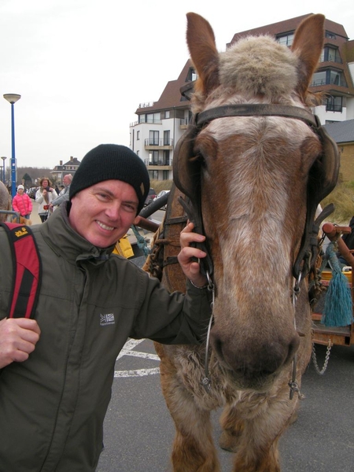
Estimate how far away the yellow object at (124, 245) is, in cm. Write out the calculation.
Opposite edges: (121, 238), (129, 258)
Physical size ≈ 29.9 cm
Apparent size = sqrt((129 - 121)^2 + (258 - 238)^2) = 22 px
Focal length ≈ 430 px
Distance = focal length * physical size / apparent size = 430 * 29.9 / 22 = 584.4 cm
